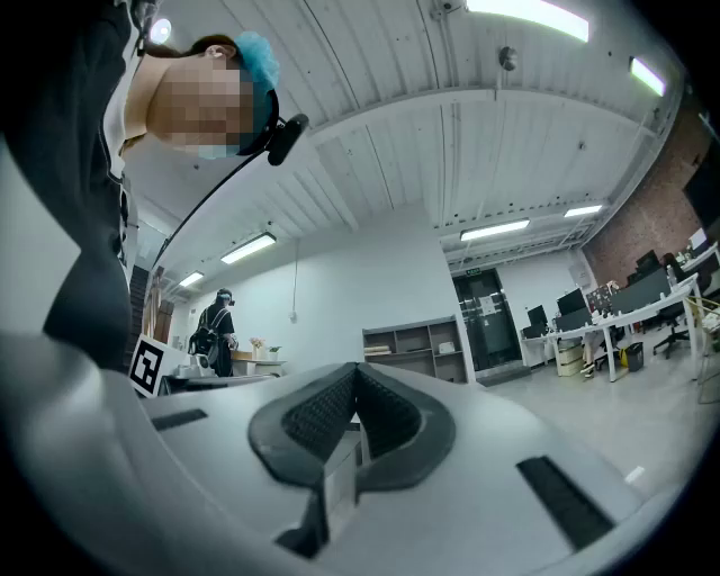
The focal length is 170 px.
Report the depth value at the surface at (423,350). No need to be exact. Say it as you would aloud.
one hundred thirty-eight centimetres
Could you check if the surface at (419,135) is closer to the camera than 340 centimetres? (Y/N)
Y
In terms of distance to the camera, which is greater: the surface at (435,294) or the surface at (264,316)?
the surface at (264,316)
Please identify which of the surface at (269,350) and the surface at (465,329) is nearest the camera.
the surface at (465,329)
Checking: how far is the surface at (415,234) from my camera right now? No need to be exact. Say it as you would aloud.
one hundred ninety-seven centimetres
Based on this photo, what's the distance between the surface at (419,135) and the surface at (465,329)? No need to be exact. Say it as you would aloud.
one hundred ninety-eight centimetres
